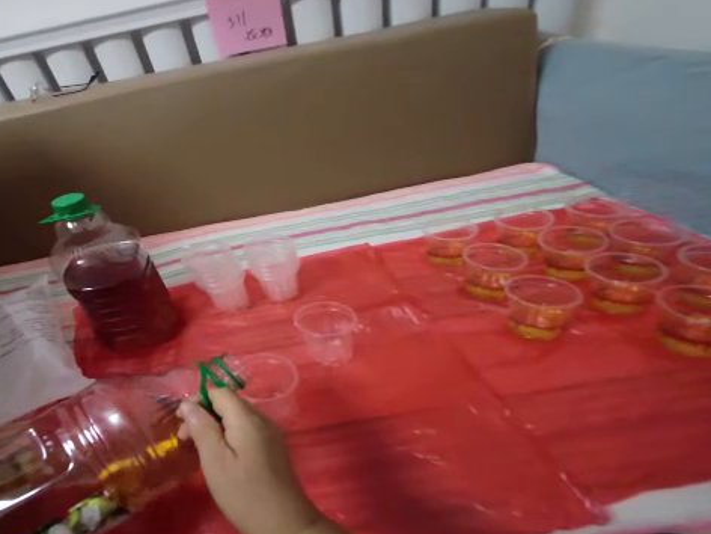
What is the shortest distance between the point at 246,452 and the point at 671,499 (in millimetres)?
345

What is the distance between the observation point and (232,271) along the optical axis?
635 millimetres

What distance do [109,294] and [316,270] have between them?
1.003 ft

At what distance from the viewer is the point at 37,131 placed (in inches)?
26.35

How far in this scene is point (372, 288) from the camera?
27.96 inches

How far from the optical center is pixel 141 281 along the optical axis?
56.4 cm

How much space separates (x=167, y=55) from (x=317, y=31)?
310 mm

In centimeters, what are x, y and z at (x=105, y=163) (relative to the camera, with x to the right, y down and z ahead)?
(-45.4, -25.2, 77.7)

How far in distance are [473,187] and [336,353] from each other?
22.14 inches

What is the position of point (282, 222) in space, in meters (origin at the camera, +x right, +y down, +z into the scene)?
(-0.130, -0.106, 0.864)

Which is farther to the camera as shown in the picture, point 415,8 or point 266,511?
point 415,8

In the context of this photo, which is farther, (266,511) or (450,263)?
(450,263)

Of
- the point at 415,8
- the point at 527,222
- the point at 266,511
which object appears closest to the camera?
the point at 266,511

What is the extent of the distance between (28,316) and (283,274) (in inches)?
14.59

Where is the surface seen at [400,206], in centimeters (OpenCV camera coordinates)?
(7.7, -14.8, 91.7)

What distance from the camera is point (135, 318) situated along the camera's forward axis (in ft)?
1.970

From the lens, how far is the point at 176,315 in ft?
2.137

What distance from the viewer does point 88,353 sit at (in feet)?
1.974

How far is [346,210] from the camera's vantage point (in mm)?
900

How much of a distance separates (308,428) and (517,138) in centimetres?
84.4

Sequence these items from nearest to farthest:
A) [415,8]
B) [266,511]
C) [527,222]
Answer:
[266,511]
[527,222]
[415,8]

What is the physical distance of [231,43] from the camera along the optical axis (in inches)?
32.99
